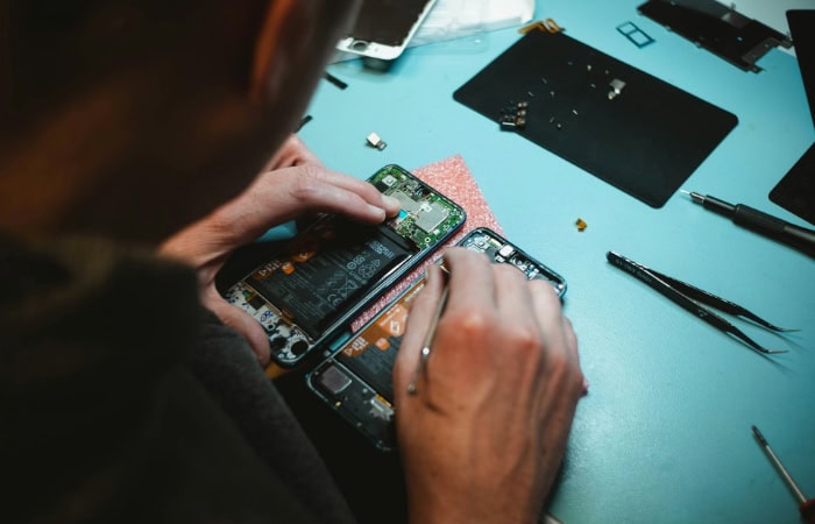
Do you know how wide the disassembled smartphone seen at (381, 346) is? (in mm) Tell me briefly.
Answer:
It's about 72 mm across.
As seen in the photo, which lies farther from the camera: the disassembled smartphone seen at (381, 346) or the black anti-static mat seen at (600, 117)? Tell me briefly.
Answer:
The black anti-static mat.
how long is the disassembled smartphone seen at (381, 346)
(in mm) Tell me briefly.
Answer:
Looks like 139 mm.
